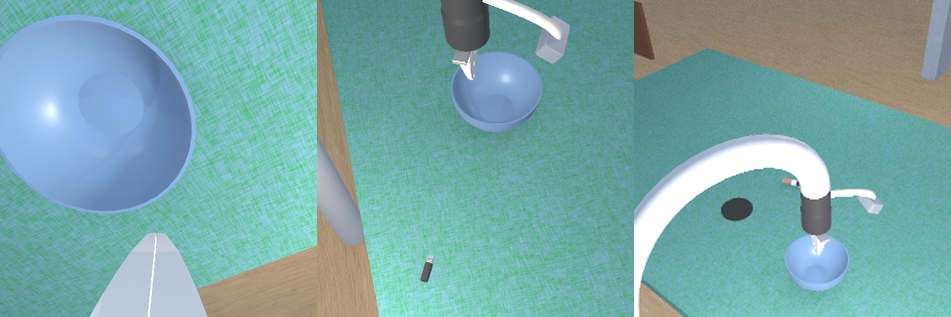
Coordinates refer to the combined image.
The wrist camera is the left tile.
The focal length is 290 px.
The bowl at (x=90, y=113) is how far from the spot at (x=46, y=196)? 84 millimeters
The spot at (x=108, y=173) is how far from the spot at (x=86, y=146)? 34 millimeters
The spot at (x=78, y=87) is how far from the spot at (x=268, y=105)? 172 millimeters
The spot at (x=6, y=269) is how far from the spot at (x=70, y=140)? 227 millimeters
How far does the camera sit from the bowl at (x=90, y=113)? 273 millimeters
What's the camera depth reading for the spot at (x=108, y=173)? 276 millimeters
